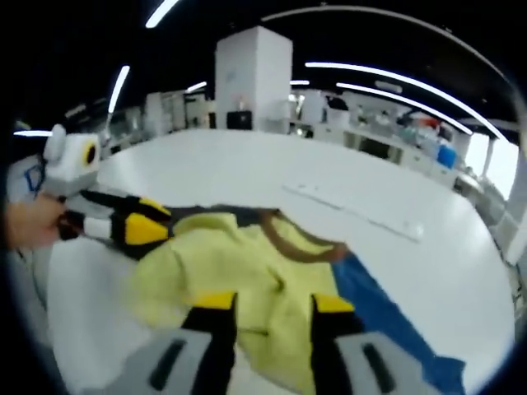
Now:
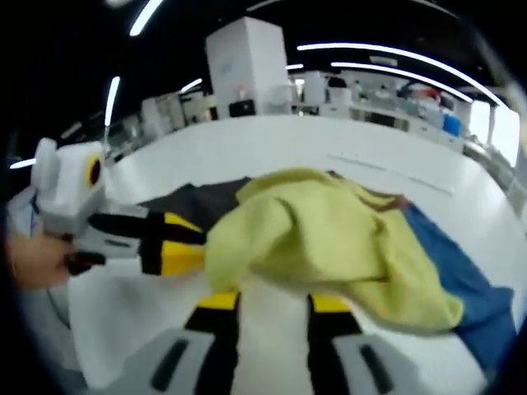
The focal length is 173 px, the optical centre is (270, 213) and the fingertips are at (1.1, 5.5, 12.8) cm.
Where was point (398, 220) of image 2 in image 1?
[323, 273]
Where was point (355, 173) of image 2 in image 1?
[305, 212]
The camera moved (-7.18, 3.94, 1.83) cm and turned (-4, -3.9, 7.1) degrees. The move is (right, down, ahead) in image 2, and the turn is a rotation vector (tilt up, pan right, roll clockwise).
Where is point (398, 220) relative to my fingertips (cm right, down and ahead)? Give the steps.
Same point in image 1: (323, 273)
Lens distortion: too large to triangulate
Estimated depth ≈ 16.5 cm
Right of the camera ≈ 15.4 cm
Down from the camera ≈ 0.7 cm
From the fingertips = (right, down, depth) - fingertips = (15.4, 0.7, 16.5) - (1.1, 5.5, 12.8) = (14.3, -4.8, 3.7) cm
Between the fingers? no
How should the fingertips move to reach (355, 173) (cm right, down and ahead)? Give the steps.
Same point in image 1: (305, 212)
Lens distortion: too large to triangulate
Estimated depth ≈ 27.7 cm
Right of the camera ≈ 15.2 cm
Down from the camera ≈ -7.3 cm
From the fingertips = (right, down, depth) - fingertips = (15.2, -7.3, 27.7) - (1.1, 5.5, 12.8) = (14.1, -12.8, 14.9) cm
Between the fingers? no
